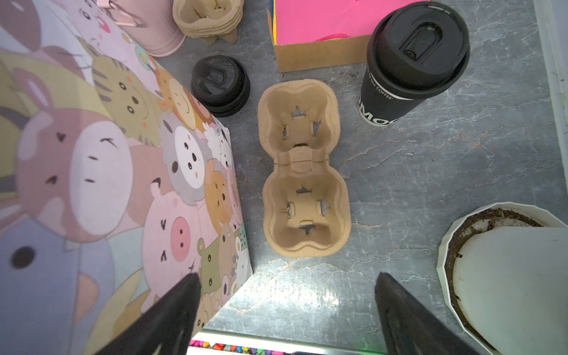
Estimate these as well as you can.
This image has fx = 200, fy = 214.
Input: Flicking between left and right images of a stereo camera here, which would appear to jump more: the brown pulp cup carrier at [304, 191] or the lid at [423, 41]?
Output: the lid
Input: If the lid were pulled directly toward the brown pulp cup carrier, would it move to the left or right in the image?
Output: left
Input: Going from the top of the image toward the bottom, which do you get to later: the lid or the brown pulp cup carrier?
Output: the brown pulp cup carrier
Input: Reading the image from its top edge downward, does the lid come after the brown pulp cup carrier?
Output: no
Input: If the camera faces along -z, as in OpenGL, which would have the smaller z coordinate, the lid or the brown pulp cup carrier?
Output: the brown pulp cup carrier
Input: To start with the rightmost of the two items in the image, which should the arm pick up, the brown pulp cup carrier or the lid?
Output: the lid
